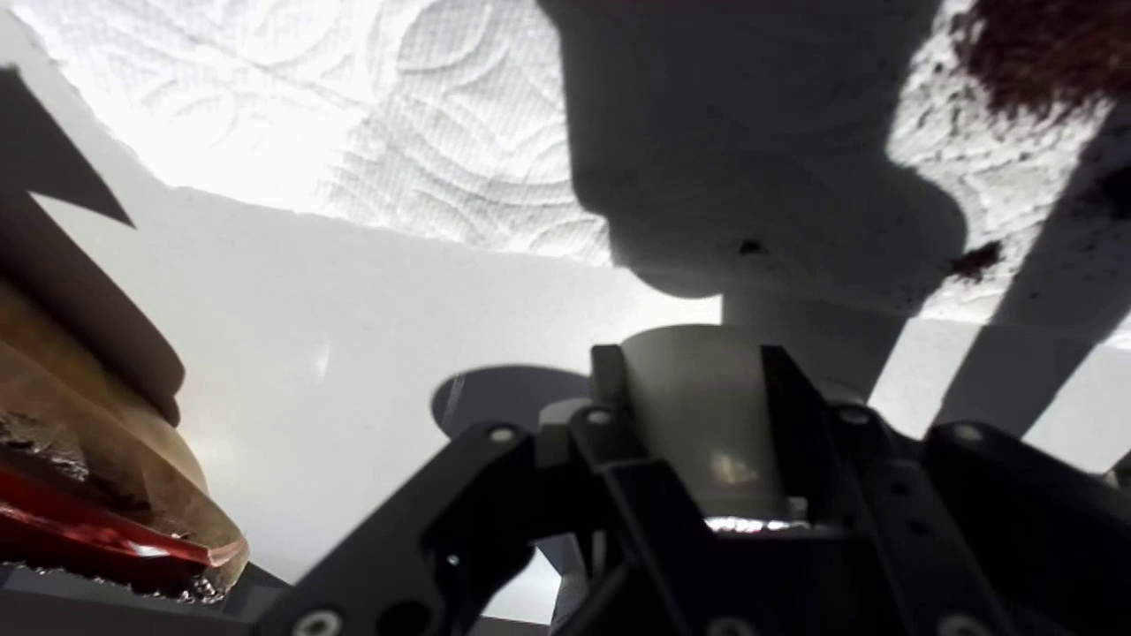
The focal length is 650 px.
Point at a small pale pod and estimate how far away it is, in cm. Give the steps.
Position in the image: (707, 424)
Opposite edges: (681, 326), (737, 517)
Apparent size = √((737 - 681)² + (517 - 326)²) = 199 px
Real size ≈ 4.6 cm
Depth = focal length × real size / apparent size = 650 × 4.6 / 199 = 15.0 cm
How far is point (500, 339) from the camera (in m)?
0.204
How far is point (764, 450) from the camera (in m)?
0.145
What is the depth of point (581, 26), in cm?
11.6
